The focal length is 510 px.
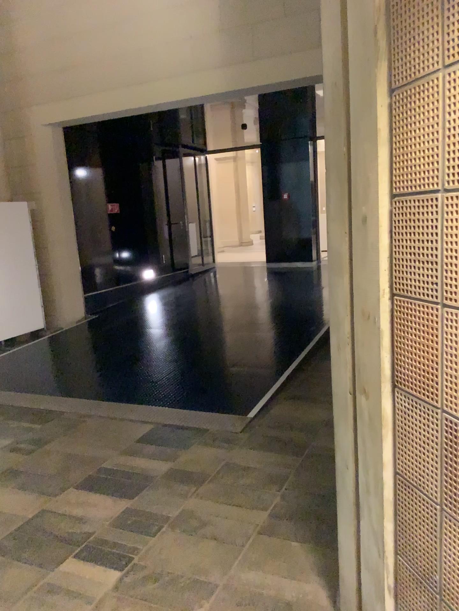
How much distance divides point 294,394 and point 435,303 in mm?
3322

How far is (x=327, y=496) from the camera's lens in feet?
9.10

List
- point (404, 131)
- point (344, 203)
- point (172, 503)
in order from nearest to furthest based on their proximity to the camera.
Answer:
point (404, 131) < point (344, 203) < point (172, 503)

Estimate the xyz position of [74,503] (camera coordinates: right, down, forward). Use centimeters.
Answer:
(-88, 113, 287)

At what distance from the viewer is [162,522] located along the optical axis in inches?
104

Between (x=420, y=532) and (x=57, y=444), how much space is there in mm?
2970

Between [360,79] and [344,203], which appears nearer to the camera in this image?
[360,79]

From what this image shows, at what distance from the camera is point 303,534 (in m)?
2.46

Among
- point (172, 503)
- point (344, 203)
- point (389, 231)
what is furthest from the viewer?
point (172, 503)

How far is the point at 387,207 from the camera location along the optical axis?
1.31m

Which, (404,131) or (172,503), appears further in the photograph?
(172,503)

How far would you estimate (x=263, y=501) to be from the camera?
9.10 feet

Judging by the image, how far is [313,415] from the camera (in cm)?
393

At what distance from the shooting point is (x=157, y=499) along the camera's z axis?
286cm

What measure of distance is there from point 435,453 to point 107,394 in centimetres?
413

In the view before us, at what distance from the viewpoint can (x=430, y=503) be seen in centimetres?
127

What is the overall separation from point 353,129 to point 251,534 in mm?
1957

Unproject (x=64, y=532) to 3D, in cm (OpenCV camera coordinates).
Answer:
(-85, 117, 261)

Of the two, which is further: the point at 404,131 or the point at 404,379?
the point at 404,379

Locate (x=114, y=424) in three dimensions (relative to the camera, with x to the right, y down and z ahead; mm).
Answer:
(-900, 944, 3969)

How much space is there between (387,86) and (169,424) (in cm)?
314

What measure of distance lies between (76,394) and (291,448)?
2422 mm

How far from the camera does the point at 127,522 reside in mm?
2650
